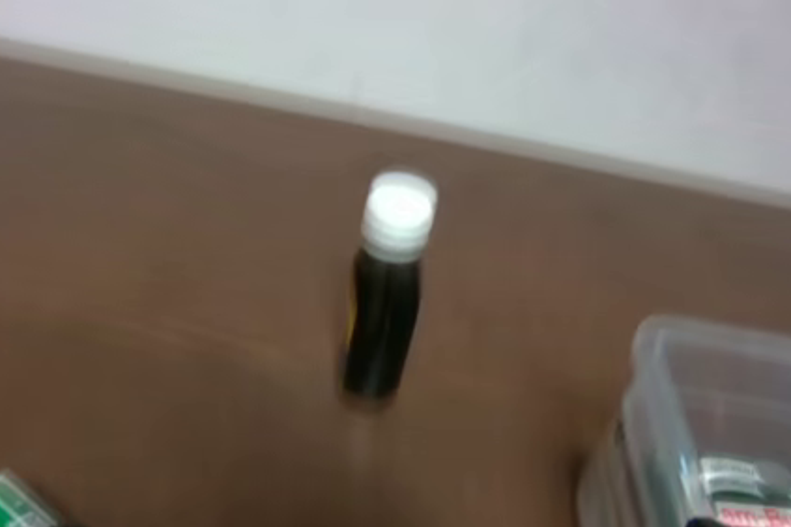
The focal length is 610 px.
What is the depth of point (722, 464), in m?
0.237
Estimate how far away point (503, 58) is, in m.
0.541
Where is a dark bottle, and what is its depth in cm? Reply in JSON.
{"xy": [399, 208], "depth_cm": 25.5}
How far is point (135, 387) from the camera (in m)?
0.307
